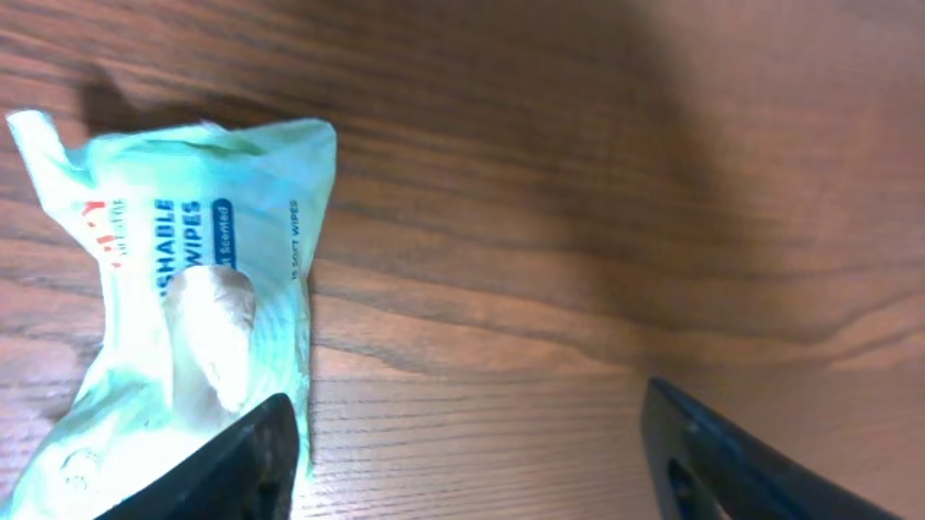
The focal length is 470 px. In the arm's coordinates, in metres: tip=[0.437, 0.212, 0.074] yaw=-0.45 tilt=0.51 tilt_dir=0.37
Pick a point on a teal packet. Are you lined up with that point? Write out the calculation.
Teal packet: at (178, 200)
Where the gripper would land: (379, 341)
Gap right in the image ≈ -0.056 m
Gap up in the image ≈ 0.047 m
Image right, in the arm's axes = (cos(yaw), sin(yaw)) = (cos(-0.45), sin(-0.45)) = (0.900, -0.435)
Image up, in the arm's axes = (-sin(yaw), cos(yaw)) = (0.435, 0.900)
Move = gap right * image right + gap up * image up = -0.056 * (0.900, -0.435) + 0.047 * (0.435, 0.900) = (-0.030, 0.067) m
New position = tip + move = (0.437, 0.212) + (-0.030, 0.067) = (0.407, 0.279) m
Distance to move = sqrt((-0.030)^2 + 0.067^2) = 0.073 m
Lined up (within 0.02 m)? 0.073 >= 0.02, so no
